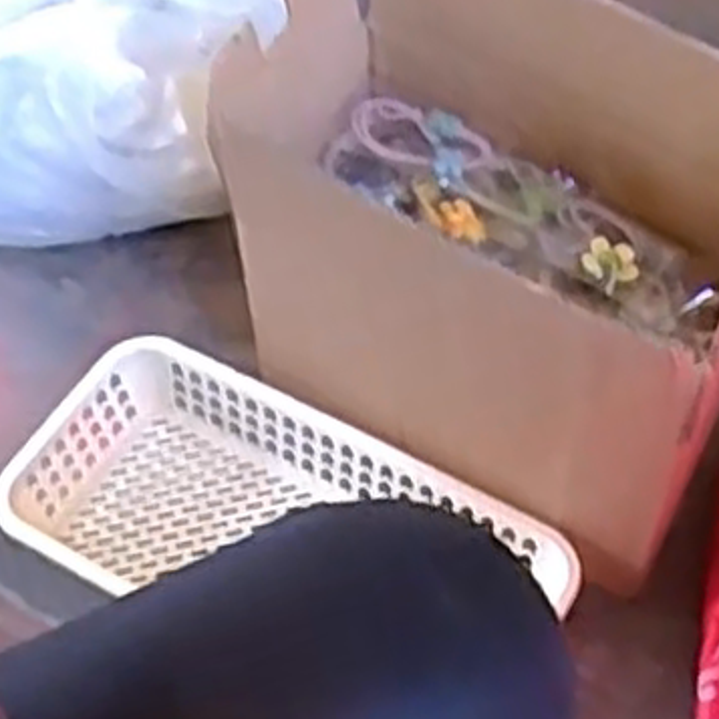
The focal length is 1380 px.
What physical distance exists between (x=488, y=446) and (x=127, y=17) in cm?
29.9

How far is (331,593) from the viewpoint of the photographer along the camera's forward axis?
0.426 metres

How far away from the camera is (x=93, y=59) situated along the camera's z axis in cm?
73.1

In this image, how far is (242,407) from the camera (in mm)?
710

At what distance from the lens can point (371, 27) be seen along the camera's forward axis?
0.689m

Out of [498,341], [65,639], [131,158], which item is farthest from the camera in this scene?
[131,158]

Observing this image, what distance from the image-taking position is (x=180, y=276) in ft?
2.630

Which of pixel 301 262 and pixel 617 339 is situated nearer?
pixel 617 339

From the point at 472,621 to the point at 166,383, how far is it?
0.352 m

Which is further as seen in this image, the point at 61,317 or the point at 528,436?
the point at 61,317

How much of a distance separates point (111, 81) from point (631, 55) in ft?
0.912

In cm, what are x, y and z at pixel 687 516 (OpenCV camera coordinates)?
(16.3, 7.8, 67.9)

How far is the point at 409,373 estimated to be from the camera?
65.5 cm

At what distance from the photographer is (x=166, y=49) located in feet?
2.441

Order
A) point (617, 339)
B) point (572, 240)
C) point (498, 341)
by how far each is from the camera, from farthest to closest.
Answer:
point (572, 240) > point (498, 341) > point (617, 339)

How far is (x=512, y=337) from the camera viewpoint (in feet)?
1.877

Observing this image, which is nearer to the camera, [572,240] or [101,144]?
[572,240]

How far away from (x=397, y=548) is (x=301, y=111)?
0.932 ft

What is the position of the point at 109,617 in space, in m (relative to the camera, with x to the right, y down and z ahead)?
(-0.078, 0.080, 0.432)

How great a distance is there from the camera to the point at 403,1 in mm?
666

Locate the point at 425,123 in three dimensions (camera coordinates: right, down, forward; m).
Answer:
(0.033, -0.117, 0.691)

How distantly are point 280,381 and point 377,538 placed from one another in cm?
26.5

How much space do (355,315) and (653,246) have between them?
14.2cm
